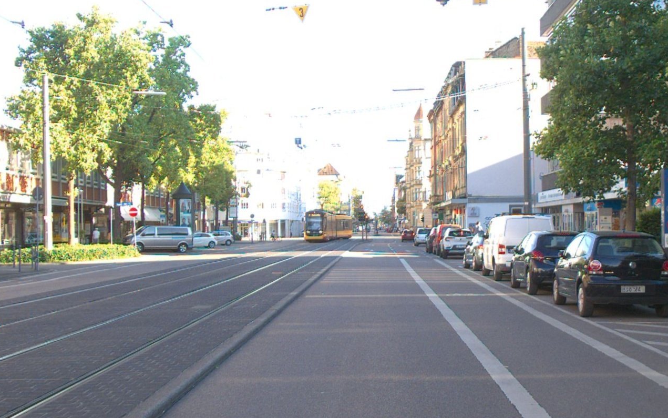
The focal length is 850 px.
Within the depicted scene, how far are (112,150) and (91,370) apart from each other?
54232 mm

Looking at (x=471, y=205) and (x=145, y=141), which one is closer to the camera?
(x=145, y=141)

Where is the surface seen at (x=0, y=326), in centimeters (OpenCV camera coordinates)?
(-562, 190, 1478)

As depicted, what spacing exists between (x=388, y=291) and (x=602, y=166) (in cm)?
1216

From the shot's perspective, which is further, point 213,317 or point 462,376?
point 213,317

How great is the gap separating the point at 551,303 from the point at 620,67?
1420 centimetres

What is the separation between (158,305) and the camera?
58.9 ft

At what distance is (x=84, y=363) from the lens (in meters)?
10.3

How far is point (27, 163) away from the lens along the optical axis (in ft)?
201

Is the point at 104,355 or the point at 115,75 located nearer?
the point at 104,355

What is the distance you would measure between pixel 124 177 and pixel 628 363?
61.6m

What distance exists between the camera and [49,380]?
9.21m

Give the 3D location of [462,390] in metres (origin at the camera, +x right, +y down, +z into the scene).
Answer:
(1.28, 1.73, 8.37)

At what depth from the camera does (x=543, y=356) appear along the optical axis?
1043 centimetres

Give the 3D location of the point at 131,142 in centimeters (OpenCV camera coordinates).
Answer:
(-1534, -477, 6589)

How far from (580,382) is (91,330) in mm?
8208

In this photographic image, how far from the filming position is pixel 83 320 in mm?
15327

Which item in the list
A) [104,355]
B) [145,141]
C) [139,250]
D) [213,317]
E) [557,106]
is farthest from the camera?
[145,141]

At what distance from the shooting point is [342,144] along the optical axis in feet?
145

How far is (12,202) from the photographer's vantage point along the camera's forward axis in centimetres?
5880

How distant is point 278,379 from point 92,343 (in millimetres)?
3912

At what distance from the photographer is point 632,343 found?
11396mm

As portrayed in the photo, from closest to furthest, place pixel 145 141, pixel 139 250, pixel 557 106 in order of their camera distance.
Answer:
pixel 557 106 → pixel 139 250 → pixel 145 141
